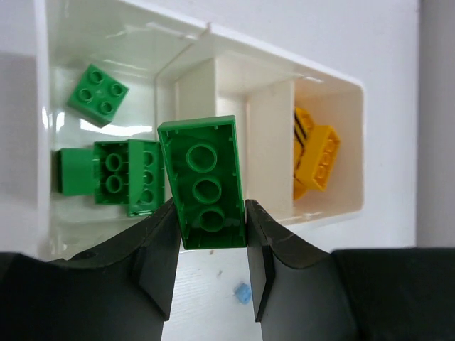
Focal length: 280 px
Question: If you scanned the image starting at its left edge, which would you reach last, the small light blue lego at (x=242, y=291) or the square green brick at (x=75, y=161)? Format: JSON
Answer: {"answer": "the small light blue lego"}

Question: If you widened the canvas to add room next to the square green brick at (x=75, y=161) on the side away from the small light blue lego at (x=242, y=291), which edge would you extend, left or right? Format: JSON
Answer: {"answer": "left"}

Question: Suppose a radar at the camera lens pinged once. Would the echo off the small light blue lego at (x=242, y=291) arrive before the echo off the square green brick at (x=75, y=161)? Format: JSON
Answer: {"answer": "no"}

